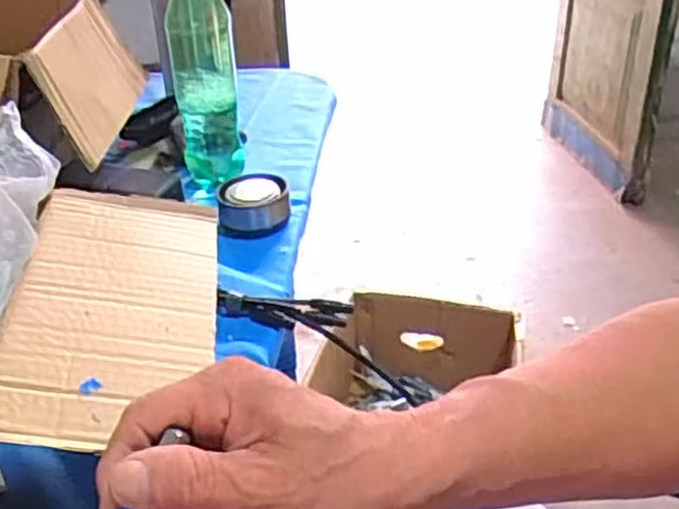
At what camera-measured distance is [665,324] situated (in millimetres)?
384

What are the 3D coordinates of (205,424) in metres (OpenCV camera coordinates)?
(-0.051, 0.065, 0.280)

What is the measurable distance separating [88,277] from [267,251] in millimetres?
206

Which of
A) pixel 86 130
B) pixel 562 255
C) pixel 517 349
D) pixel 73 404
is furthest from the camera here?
pixel 562 255

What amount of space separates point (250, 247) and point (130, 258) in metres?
0.174

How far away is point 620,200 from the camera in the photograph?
6.131 ft

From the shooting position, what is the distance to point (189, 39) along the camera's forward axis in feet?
2.350

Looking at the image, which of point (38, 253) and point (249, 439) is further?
point (38, 253)

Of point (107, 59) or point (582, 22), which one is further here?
point (582, 22)

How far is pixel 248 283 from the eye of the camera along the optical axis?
60.5 cm

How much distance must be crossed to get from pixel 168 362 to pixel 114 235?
126 mm

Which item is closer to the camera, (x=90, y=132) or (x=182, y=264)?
(x=182, y=264)

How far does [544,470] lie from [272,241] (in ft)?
1.224

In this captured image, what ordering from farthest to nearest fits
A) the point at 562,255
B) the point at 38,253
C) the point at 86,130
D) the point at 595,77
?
the point at 595,77 > the point at 562,255 > the point at 86,130 > the point at 38,253

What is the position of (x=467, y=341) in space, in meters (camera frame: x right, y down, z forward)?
(0.220, 0.154, 1.353)

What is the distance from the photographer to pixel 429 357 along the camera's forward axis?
4.493ft

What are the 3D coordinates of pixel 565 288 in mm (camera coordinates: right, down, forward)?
(459, 72, 1618)

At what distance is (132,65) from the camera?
0.760 m

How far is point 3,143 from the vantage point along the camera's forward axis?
529mm

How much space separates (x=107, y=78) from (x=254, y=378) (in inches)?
20.09

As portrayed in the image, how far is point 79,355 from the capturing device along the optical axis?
16.32 inches

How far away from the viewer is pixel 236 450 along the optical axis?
0.278 metres

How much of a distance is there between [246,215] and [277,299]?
104 mm
